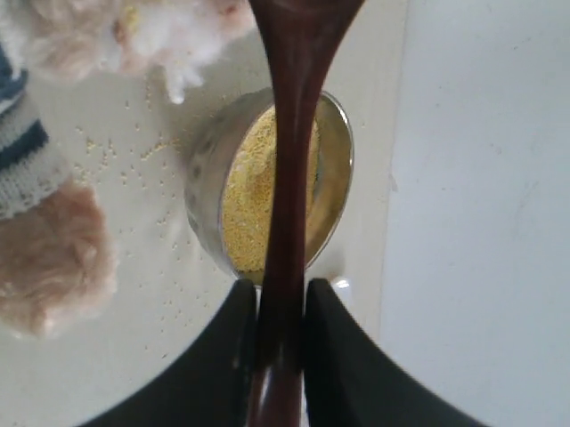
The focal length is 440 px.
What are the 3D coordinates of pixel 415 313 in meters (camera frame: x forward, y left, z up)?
(0.602, -0.181, -0.162)

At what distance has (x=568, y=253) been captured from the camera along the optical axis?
431 millimetres

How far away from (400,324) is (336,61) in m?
0.403

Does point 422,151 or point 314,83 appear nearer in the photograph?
point 314,83

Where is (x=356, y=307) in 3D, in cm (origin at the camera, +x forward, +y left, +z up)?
(57.4, -9.6, -14.7)

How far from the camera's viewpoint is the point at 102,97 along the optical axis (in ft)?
0.782

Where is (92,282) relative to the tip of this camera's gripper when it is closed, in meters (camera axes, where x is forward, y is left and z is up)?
(0.027, 0.063, 0.003)

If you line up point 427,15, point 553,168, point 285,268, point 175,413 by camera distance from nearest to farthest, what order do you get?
point 175,413, point 285,268, point 553,168, point 427,15

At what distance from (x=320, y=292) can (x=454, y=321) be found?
0.516m

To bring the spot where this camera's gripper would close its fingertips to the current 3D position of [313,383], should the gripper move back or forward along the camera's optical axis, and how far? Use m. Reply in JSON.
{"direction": "back", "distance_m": 0.025}

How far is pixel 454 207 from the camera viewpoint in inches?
19.81

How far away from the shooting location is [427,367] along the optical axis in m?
0.622

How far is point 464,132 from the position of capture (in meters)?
0.465

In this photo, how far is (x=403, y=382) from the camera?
0.072 m

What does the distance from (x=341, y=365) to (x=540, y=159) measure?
0.421 meters

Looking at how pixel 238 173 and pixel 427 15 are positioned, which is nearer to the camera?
pixel 238 173

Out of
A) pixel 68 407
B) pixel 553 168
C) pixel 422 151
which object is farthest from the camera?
pixel 422 151

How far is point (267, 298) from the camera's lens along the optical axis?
0.102 m

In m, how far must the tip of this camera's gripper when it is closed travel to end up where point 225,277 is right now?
0.245

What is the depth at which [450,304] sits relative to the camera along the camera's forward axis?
555 millimetres

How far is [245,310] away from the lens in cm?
9.7

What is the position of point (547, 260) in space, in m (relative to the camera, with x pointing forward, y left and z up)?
(0.449, -0.267, -0.066)

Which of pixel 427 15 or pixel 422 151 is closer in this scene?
pixel 427 15

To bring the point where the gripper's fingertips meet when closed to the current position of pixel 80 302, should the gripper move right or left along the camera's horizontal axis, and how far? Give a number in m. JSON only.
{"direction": "left", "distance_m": 0.066}

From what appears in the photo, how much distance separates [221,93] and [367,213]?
283 mm

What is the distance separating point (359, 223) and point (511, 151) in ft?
0.575
